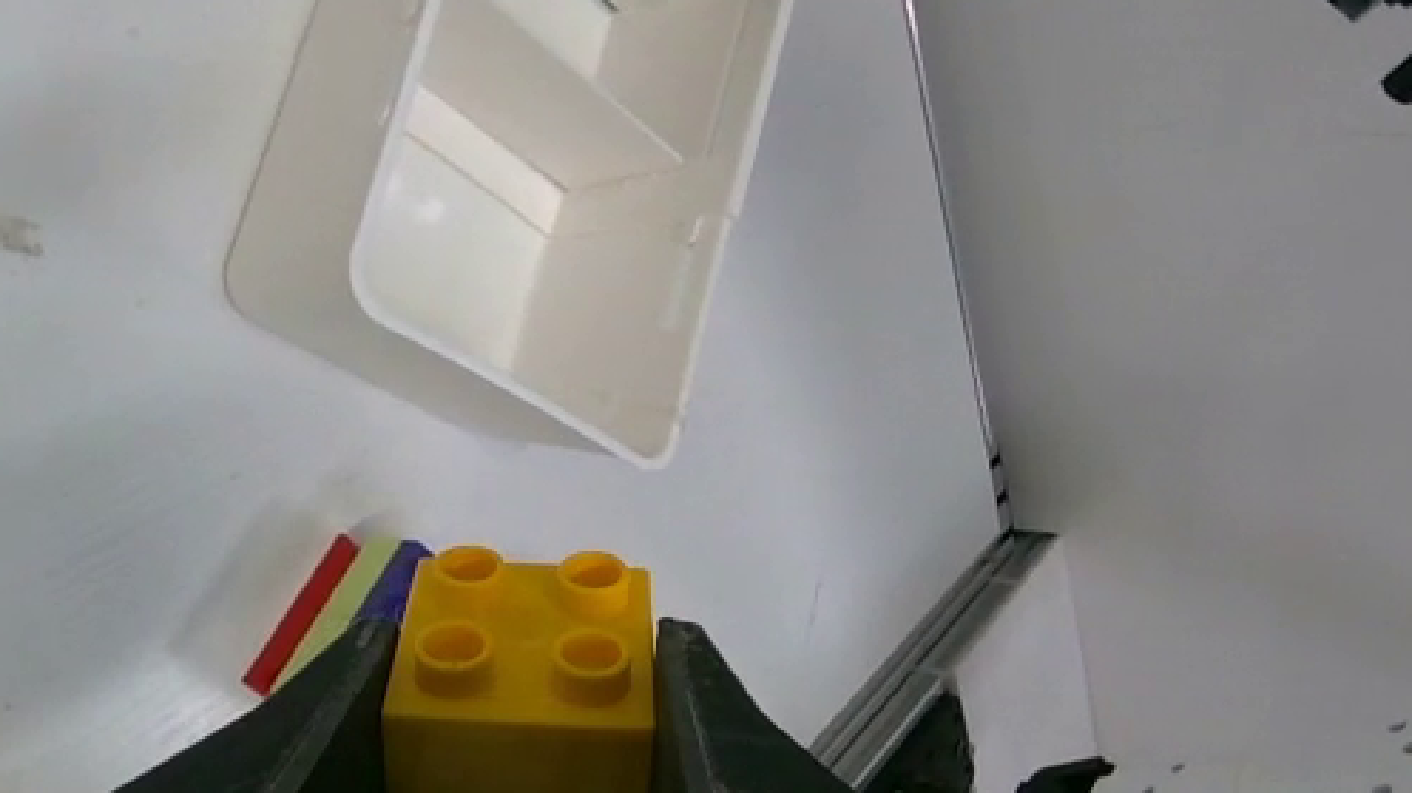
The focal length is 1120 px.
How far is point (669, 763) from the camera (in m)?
0.095
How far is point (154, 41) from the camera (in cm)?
34.6
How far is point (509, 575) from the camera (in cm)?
14.7
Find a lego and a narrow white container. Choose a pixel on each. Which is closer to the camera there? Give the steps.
Lego: pixel (521, 700), depth ≈ 12.7 cm
Narrow white container: pixel (495, 200), depth ≈ 44.2 cm
Comparison: 12.7 < 44.2
Answer: lego
